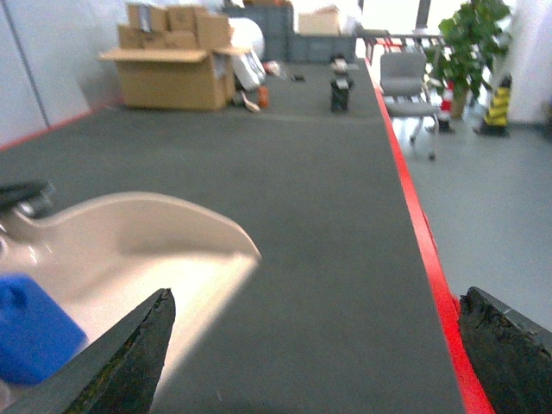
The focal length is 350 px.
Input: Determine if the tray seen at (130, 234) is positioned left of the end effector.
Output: Yes
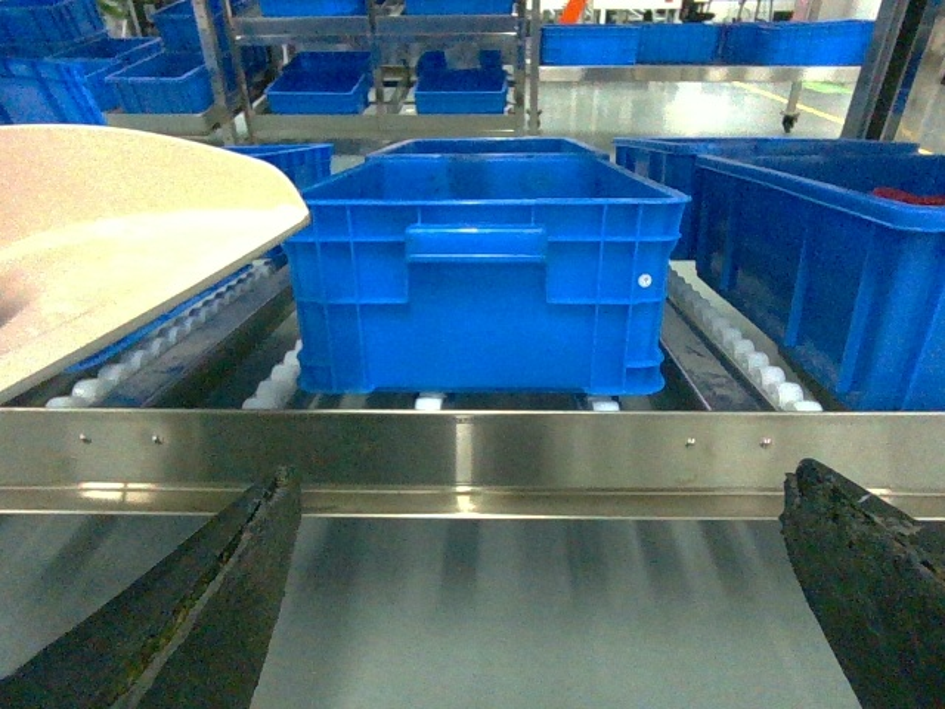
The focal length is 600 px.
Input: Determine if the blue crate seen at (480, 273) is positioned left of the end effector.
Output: Yes
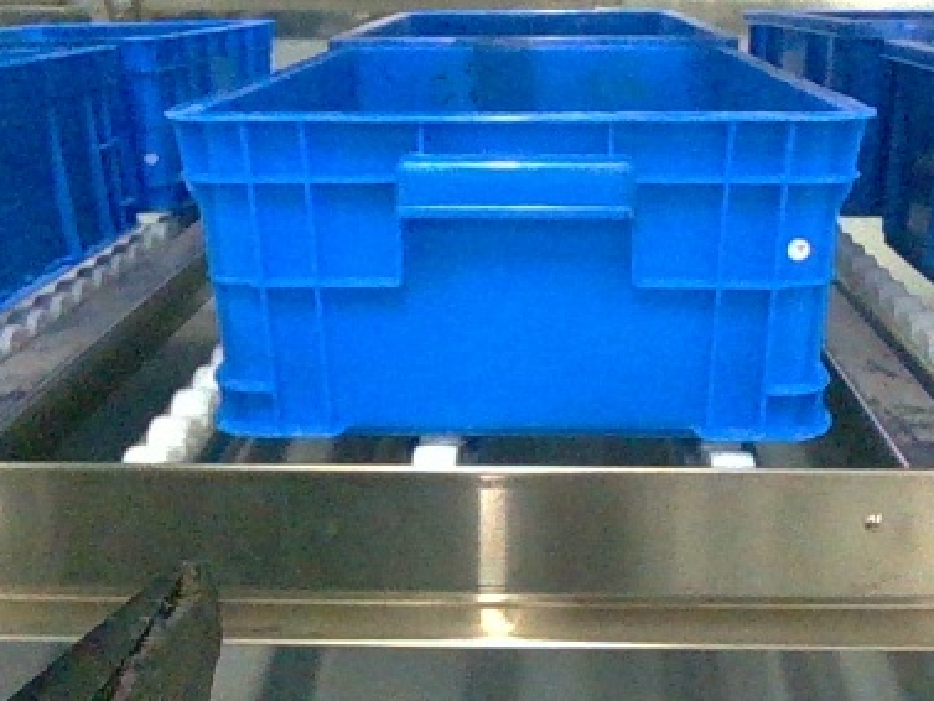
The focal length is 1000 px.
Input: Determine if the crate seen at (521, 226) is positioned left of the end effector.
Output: Yes
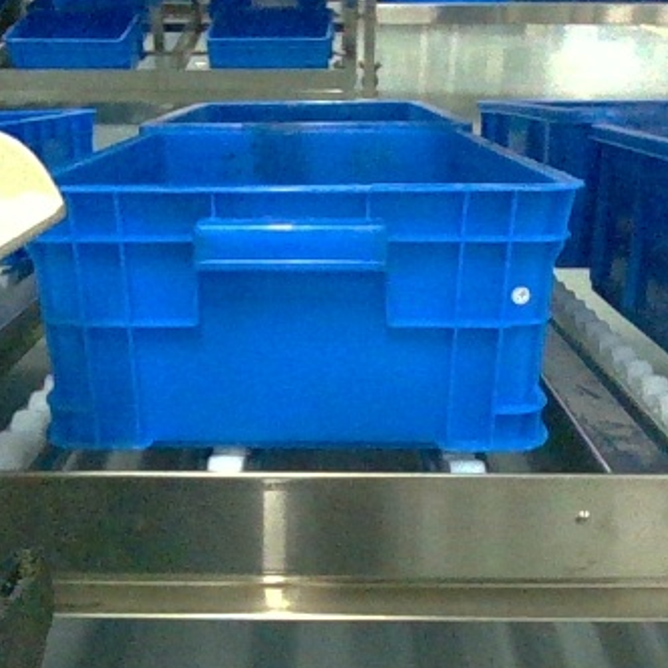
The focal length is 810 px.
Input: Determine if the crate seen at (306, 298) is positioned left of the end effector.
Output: Yes
